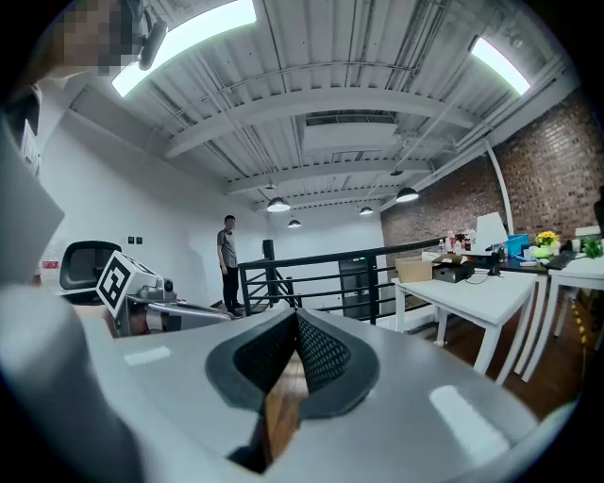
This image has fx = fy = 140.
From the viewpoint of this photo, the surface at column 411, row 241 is 442.1 centimeters away.
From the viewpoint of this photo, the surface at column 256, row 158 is 272.4 centimeters away.
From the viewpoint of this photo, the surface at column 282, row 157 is 280.1 centimeters away.
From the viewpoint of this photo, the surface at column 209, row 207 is 277.6 centimeters away.
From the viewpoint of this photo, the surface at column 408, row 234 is 457.0 centimeters away.
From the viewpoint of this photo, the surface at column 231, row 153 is 239.5 centimeters away.
